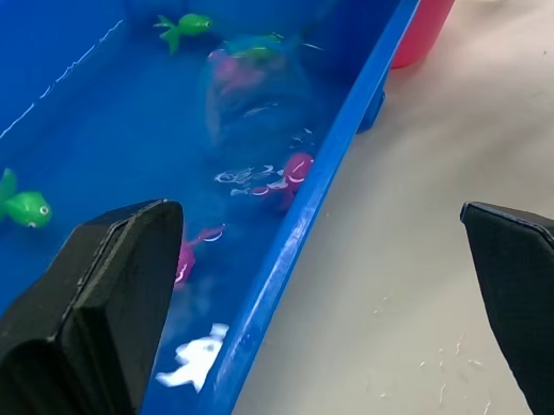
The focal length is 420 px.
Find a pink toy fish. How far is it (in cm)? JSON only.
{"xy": [208, 236], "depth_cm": 20.6}
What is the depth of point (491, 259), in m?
0.088
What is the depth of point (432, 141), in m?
0.276
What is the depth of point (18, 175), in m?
0.215
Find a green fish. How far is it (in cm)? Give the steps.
Pixel: (192, 24)
Opposite edges: (161, 38), (196, 14)
Size in the image = sqrt((196 - 161)^2 + (38 - 14)^2) = 42 px
Actual size: about 2.8 cm
Distance from the camera = focal length * actual size / size in the image = 420 * 2.8 / 42 = 28.0 cm
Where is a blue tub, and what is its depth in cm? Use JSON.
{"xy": [76, 100], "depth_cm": 24.4}
